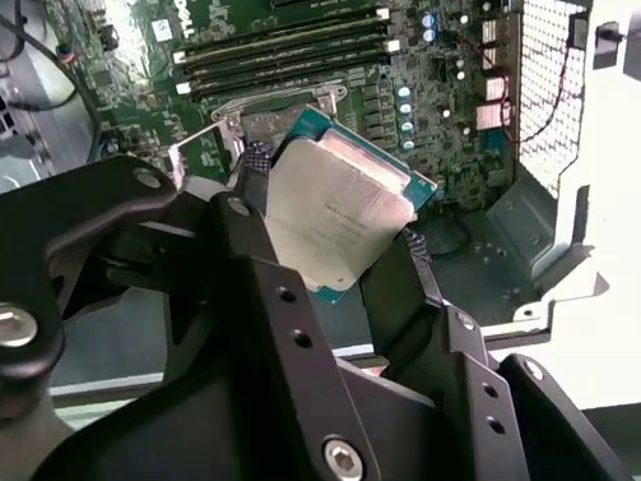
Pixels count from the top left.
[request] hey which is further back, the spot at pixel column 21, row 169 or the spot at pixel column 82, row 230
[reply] the spot at pixel column 21, row 169
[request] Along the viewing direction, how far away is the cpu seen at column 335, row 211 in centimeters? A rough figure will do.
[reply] 15 centimeters
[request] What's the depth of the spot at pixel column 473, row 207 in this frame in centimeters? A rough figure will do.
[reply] 43 centimeters
